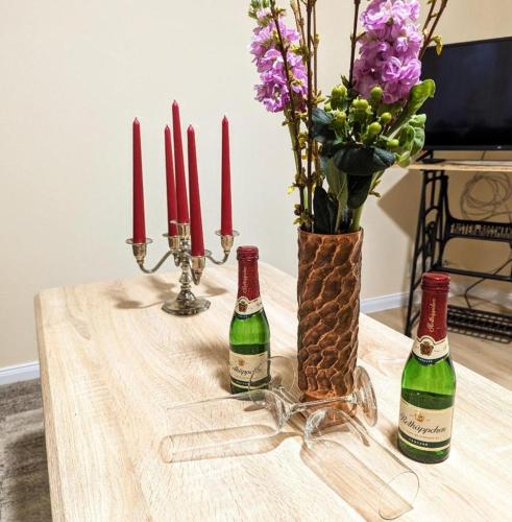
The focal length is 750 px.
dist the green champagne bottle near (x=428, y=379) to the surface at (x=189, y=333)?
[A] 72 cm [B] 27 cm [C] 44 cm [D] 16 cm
C
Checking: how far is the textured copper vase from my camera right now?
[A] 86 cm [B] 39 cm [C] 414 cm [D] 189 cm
A
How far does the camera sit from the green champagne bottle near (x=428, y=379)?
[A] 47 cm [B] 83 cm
B
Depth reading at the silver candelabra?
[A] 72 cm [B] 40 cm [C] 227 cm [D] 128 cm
D
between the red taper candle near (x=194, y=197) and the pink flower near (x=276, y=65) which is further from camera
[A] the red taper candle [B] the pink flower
A
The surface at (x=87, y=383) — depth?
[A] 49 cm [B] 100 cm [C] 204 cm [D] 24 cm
B
